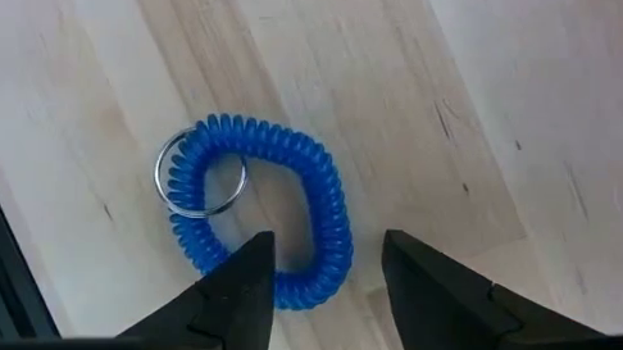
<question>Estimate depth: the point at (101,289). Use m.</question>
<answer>Around 0.128 meters</answer>
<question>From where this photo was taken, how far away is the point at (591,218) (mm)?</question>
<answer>Around 103 millimeters</answer>
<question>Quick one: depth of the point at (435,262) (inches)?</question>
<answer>Around 3.4 inches</answer>
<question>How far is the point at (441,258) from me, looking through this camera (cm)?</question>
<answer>Around 8.8 centimeters</answer>
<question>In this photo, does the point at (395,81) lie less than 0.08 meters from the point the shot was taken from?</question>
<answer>No</answer>
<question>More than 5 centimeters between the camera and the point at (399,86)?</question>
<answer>Yes</answer>
